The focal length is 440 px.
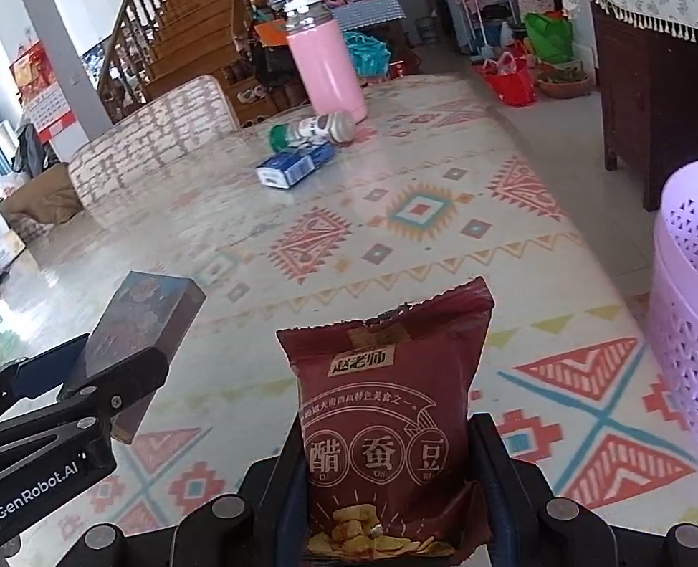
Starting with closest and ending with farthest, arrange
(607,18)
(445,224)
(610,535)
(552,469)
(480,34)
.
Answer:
(610,535) → (552,469) → (445,224) → (607,18) → (480,34)

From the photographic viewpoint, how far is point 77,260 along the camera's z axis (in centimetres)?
59.5

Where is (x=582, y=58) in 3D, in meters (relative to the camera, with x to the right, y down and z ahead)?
(1.503, -1.531, 2.344)

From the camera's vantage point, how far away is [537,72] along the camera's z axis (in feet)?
7.921

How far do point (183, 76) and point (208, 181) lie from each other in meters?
3.576

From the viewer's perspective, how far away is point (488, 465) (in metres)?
0.086

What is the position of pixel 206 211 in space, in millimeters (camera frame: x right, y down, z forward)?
(-173, -88, 507)

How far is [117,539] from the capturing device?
0.208ft

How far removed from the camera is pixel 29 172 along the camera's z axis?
2.635 meters

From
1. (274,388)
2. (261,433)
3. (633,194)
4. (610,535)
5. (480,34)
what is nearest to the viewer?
(610,535)

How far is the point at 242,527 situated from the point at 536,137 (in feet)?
7.553

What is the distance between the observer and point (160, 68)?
11.754 feet

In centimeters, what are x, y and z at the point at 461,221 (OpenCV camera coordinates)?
(8.1, -4.5, 31.1)

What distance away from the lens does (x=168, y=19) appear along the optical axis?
3.753m

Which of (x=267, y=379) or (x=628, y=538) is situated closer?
(x=628, y=538)

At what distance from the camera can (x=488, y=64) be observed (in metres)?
2.473

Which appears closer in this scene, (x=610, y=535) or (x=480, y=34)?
(x=610, y=535)

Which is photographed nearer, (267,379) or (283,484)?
(283,484)

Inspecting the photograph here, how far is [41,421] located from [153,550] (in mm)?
92

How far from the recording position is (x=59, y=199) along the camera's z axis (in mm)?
876

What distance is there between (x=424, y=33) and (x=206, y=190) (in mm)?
4554

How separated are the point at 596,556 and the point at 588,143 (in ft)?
7.158

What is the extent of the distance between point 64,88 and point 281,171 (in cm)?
289.6
